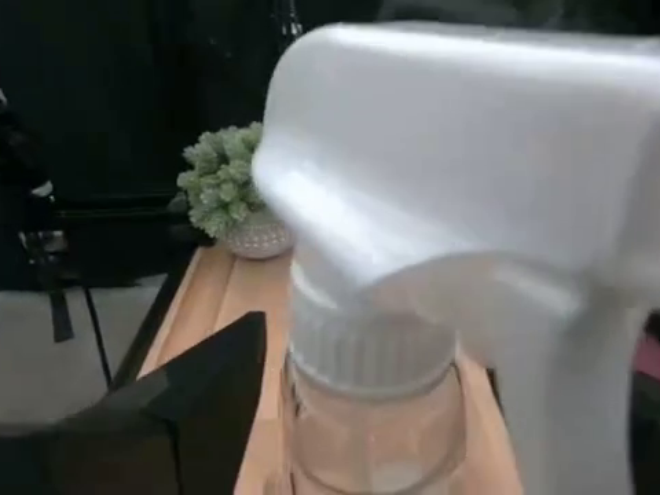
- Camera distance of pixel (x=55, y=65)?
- 52.1 centimetres
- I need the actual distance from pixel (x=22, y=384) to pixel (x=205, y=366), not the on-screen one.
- 149.1 centimetres
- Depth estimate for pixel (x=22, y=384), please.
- 124.5 centimetres
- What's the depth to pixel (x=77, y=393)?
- 121.0 centimetres
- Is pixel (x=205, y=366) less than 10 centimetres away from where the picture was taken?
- yes
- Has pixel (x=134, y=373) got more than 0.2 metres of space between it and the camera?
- yes
